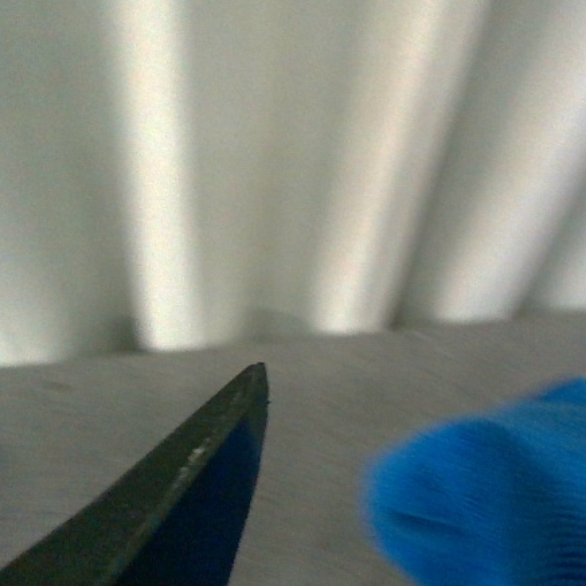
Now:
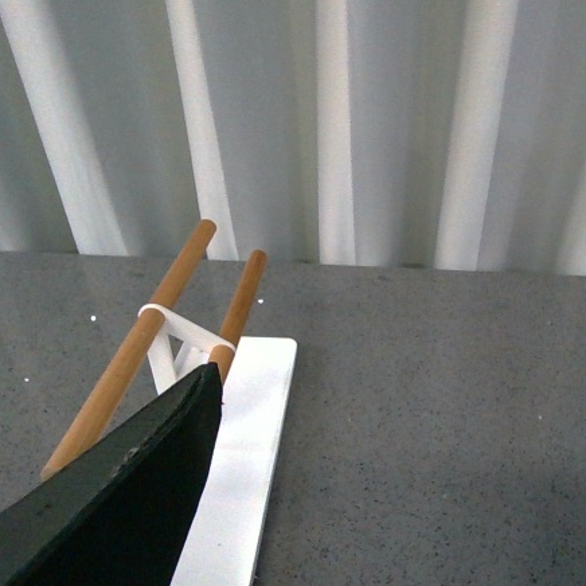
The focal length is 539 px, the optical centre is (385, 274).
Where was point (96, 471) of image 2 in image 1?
on the gripper
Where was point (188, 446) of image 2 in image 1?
on the gripper
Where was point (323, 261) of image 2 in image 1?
out of view
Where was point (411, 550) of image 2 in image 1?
out of view
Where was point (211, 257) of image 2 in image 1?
out of view
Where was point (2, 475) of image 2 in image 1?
out of view
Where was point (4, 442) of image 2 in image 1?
out of view
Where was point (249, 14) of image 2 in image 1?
out of view
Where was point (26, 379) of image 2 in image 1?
out of view
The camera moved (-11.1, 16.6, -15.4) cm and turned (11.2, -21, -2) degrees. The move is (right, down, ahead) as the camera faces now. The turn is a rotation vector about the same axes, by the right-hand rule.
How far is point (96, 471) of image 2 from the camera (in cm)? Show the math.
In image 1: it moves with the camera, so can't triangulate
Estimated depth ≈ 7.0 cm
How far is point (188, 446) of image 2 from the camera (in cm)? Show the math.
In image 1: it moves with the camera, so can't triangulate
Estimated depth ≈ 8.5 cm
